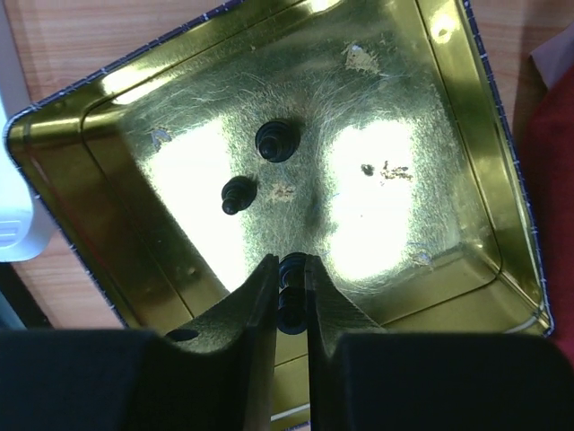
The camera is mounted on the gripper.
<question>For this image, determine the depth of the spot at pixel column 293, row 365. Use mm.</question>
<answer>It's about 220 millimeters away.</answer>
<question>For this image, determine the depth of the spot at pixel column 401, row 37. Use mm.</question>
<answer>It's about 169 millimeters away.</answer>
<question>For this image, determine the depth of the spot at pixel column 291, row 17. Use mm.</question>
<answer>It's about 168 millimeters away.</answer>
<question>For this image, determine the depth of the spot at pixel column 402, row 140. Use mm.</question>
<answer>It's about 184 millimeters away.</answer>
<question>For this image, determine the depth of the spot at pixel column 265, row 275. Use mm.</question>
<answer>It's about 120 millimeters away.</answer>
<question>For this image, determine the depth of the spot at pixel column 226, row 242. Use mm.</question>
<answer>It's about 207 millimeters away.</answer>
